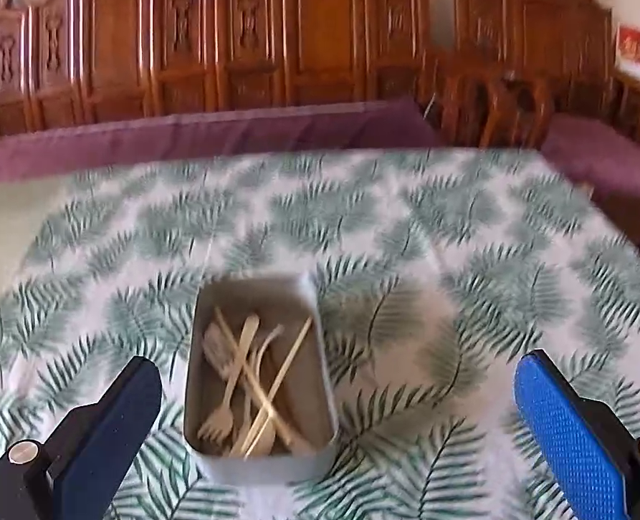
Input: So how far away from us is the spot at <30, 36> in this picture? Answer in a sentence.
Output: It's about 117.1 cm away.
Input: How distant is the spot at <215, 95> from the spot at <30, 36>? Tell me briefly.
Output: roughly 75.9 cm
Input: I'd like to know the distance between the spot at <64, 55> and the spot at <121, 388>. Tell me briefly.
Output: 158.2 cm
Input: What's the distance from my viewpoint to the spot at <121, 388>? Tell me briefly.
Output: 9.8 cm from the camera.
Input: The spot at <600, 446> to the spot at <278, 235>, how far? Answer in a sentence.
Output: I get 56.5 cm.
Input: The spot at <215, 95> is less than 60 cm from camera, true?
Output: No
Input: For this image, determine the depth of the spot at <64, 55>. Answer in a sentence.
Output: I'd estimate 122.2 cm.
Input: Distance of the spot at <365, 291> from the lens? Tell me briefly.
Output: About 52.8 cm.
